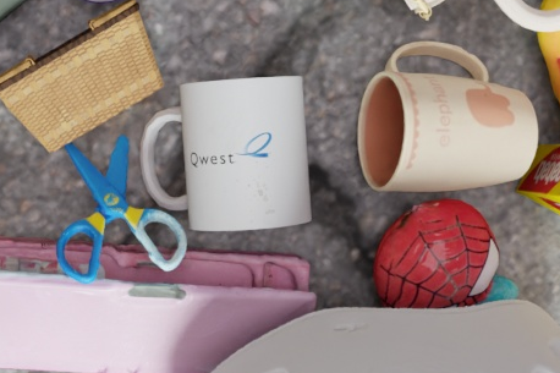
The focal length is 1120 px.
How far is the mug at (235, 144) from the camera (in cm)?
76.3
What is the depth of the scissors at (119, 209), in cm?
75.0
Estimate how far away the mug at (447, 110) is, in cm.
77.5
